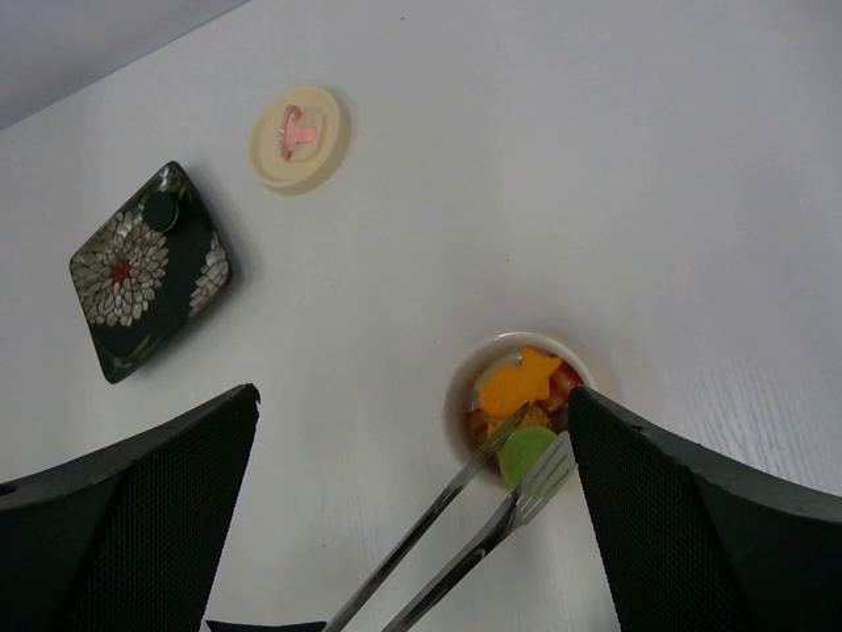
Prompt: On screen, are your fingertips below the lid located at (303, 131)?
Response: yes

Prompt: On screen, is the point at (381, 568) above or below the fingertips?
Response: below

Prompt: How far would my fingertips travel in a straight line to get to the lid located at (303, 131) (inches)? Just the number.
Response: 17.4

